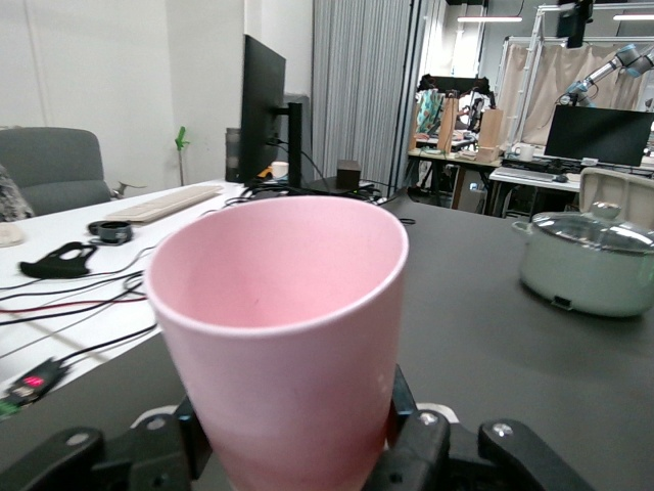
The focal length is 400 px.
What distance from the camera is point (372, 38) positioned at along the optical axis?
2395 mm

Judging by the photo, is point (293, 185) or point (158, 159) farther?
point (158, 159)

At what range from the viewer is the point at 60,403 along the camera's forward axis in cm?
44.6

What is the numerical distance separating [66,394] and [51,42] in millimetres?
2119

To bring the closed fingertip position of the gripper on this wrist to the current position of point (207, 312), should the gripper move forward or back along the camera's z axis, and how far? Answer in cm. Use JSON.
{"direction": "back", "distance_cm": 3.4}

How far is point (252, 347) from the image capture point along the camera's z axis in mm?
79

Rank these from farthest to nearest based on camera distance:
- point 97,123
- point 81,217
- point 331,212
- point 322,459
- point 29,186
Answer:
point 97,123, point 29,186, point 81,217, point 331,212, point 322,459

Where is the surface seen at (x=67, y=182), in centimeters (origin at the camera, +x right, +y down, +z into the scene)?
(-122.2, -31.2, 182.7)

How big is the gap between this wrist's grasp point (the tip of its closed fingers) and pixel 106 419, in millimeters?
375

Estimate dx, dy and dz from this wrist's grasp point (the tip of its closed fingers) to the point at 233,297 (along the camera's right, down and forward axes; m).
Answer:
(-0.024, -0.045, -0.024)

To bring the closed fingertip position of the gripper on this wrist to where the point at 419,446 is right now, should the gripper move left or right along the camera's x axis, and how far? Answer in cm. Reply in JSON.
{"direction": "right", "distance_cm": 3.3}

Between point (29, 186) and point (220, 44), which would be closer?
point (29, 186)

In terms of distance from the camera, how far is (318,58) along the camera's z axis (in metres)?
2.598

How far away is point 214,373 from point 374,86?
2615 millimetres

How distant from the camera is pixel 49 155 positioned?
1.784m

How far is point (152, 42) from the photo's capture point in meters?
2.341

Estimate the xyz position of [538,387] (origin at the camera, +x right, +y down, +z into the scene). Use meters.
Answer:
(0.279, 0.185, 0.529)

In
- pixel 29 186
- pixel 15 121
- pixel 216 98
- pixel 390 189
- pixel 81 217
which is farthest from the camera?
pixel 216 98

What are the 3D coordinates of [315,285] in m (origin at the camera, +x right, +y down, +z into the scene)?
(-0.006, 0.013, 0.147)

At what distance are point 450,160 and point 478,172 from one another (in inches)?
9.67

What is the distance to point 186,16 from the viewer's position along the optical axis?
91.63 inches

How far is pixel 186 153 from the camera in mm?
2641

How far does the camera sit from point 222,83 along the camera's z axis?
2351 mm

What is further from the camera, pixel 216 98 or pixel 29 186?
pixel 216 98

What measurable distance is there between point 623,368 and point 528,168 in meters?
2.160

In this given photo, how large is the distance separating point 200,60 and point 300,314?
262.2 centimetres

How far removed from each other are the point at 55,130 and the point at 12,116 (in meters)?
0.224
